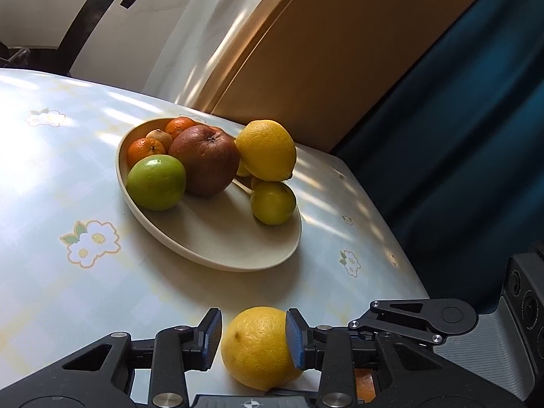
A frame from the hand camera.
Counting pixel columns from the left edge, does the green apple at pixel (156,182) come after the middle column?
=> no
Which of the wooden panel at pixel (315,64) or the big lemon at pixel (267,150) would a ball rolled straight from the camera at constant speed take longer to hit, if aimed at each in turn?
=> the wooden panel
Would a line sliding down from the top of the photo reach the red apple at pixel (205,160) before the yellow lemon at pixel (255,349)?
=> yes
In the OpenGL convention, where the camera looks down the negative z axis, which object has a z value nearer to zero, the big lemon at pixel (267,150) or the wooden panel at pixel (315,64)?
=> the big lemon
In the camera view, does sliding the wooden panel at pixel (315,64) toward the green apple at pixel (156,182) mean moving it left or right?
=> left
